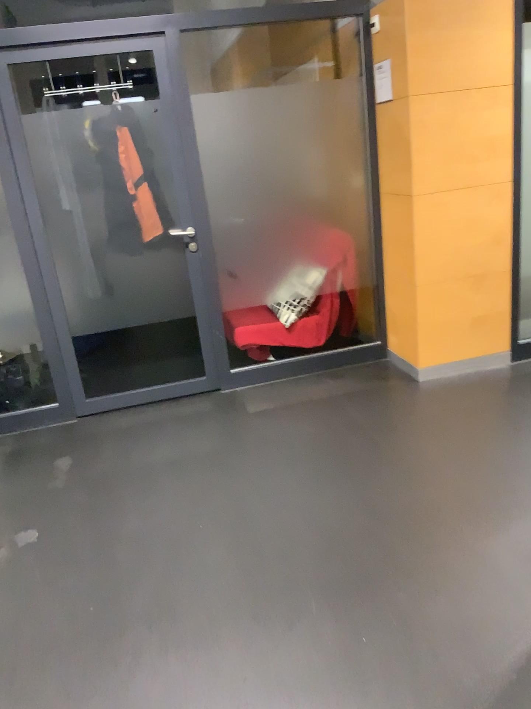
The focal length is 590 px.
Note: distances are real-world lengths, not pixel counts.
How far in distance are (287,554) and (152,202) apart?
214 centimetres

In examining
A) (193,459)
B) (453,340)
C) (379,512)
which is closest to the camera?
(379,512)

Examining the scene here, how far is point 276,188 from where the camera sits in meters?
3.51

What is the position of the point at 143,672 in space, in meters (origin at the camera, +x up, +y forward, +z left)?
(-0.95, 1.73, 0.35)

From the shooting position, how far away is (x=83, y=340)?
367cm

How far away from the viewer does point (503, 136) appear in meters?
3.23

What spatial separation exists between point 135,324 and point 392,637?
7.84 feet

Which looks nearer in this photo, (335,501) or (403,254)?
(335,501)

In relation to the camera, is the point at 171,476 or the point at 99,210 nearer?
the point at 171,476

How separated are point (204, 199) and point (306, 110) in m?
0.79

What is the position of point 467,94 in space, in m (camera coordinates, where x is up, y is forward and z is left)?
(1.32, 3.10, -1.07)

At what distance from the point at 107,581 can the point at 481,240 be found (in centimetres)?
262

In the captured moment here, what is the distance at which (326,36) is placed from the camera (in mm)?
4016

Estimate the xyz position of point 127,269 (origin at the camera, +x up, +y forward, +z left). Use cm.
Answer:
(46, 347, 81)

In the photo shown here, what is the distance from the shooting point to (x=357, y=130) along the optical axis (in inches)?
139

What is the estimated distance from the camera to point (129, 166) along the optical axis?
3312 millimetres

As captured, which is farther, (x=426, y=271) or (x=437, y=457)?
(x=426, y=271)

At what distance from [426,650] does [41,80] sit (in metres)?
3.16

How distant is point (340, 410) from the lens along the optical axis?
328 centimetres

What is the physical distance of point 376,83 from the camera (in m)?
3.36

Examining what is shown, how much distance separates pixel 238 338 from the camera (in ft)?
12.4

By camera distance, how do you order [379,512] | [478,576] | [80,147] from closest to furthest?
[478,576], [379,512], [80,147]

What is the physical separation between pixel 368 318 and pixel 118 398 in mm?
1739
